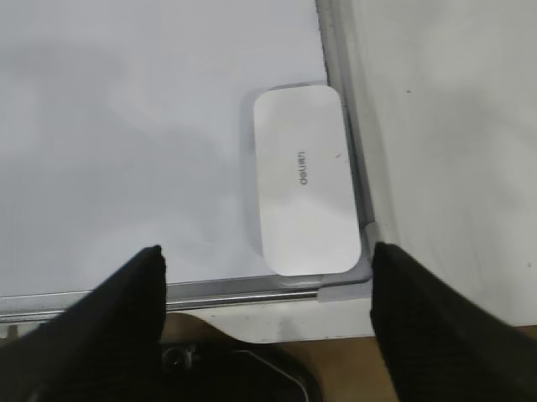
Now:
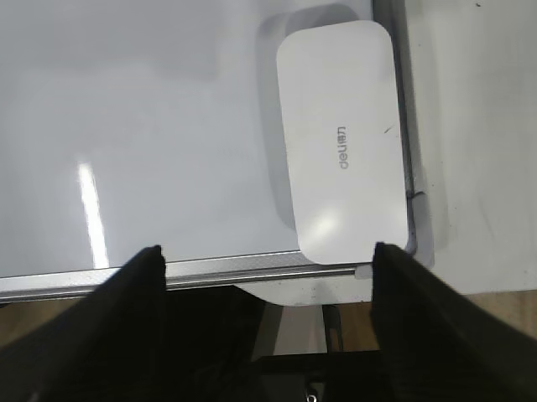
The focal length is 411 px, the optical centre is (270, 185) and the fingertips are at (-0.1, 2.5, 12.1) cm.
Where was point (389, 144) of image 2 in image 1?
[340, 167]
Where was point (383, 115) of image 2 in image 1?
[334, 144]
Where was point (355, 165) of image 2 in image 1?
[313, 183]
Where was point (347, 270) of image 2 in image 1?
[310, 293]
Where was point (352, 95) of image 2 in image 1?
[310, 127]
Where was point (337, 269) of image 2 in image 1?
[301, 291]
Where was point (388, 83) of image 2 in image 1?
[336, 119]
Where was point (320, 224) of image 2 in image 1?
[286, 240]
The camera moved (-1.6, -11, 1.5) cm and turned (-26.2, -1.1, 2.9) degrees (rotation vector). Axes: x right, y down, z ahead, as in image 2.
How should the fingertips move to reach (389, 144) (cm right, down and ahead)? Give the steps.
In image 1: (340, 167)
Lens distortion: small
With the camera's turn undone = (340, 167) rotated by (26.2, 1.1, -2.9) degrees = (352, -45)
Disparity in y = -45 - 144 = -189 px
Pixels from centre = -45 - 185 = -230 px
Depth = (focal length * move down - pixels from centre * move ahead) / disparity = (411 * (-11) - (-230) * 1.5) / (-189) = (-4521 - (-345)) / (-189) = -4176 / (-189) = 22.1 cm
Right of the camera = (x - centre x) * depth / focal length = (389 - 270) * 22.1 / 411 = 6.4 cm
Down from the camera = (y - centre y) * depth / focal length = (144 - 185) * 22.1 / 411 = -2.2 cm
From the fingertips = (right, down, depth) - fingertips = (6.4, -2.2, 22.1) - (-0.1, 2.5, 12.1) = (6.5, -4.7, 10.0) cm
Would the fingertips close on that exact spot? no
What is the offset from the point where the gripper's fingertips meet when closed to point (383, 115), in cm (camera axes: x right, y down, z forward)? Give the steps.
In image 1: (334, 144)
Lens distortion: small
With the camera's turn undone = (334, 144) rotated by (26.2, 1.1, -2.9) degrees = (346, -76)
Disparity in y = -76 - 115 = -191 px
Pixels from centre = -76 - 185 = -261 px
Depth = (focal length * move down - pixels from centre * move ahead) / disparity = (411 * (-11) - (-261) * 1.5) / (-191) = (-4521 - (-391.5)) / (-191) = -4129.5 / (-191) = 21.6 cm
Right of the camera = (x - centre x) * depth / focal length = (383 - 270) * 21.6 / 411 = 5.9 cm
Down from the camera = (y - centre y) * depth / focal length = (115 - 185) * 21.6 / 411 = -3.7 cm
From the fingertips = (right, down, depth) - fingertips = (5.9, -3.7, 21.6) - (-0.1, 2.5, 12.1) = (6.0, -6.2, 9.5) cm
Would the fingertips close on that exact spot? no
